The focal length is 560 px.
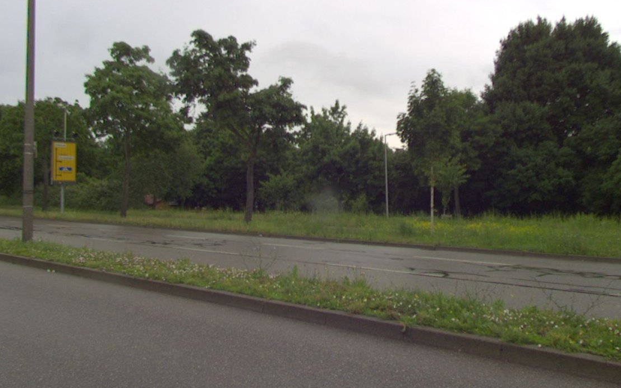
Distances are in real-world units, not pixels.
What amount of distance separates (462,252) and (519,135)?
23.1 meters

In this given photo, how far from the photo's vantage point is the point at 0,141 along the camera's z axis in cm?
5024

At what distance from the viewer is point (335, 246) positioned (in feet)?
62.0

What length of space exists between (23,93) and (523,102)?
108 feet

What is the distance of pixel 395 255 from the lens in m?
16.1

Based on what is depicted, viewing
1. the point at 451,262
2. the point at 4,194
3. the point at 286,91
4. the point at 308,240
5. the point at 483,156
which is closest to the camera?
the point at 451,262

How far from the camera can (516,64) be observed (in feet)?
136

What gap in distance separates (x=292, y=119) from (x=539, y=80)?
21725 mm

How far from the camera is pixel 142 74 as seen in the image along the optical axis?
34.7 m

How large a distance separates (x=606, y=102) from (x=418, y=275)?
3303 centimetres

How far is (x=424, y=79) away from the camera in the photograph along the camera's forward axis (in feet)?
67.5

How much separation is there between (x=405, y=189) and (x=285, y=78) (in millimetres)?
26770

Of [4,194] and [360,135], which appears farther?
[4,194]

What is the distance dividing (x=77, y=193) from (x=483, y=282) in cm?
5226

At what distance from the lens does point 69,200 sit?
5400cm

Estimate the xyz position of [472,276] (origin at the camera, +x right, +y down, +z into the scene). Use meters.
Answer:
(3.16, 1.56, 10.94)

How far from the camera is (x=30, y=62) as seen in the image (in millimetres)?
13579

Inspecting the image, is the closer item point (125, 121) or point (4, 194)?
point (125, 121)

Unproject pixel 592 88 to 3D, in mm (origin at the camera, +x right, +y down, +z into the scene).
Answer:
(18842, -6874, 37152)

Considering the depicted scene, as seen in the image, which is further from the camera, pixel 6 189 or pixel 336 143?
pixel 6 189

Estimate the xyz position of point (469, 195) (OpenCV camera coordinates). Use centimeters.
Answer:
(1271, 9, 4457)

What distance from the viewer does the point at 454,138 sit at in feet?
69.6

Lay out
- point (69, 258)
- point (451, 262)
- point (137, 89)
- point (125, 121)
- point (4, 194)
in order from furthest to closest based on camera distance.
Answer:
point (4, 194), point (125, 121), point (137, 89), point (451, 262), point (69, 258)
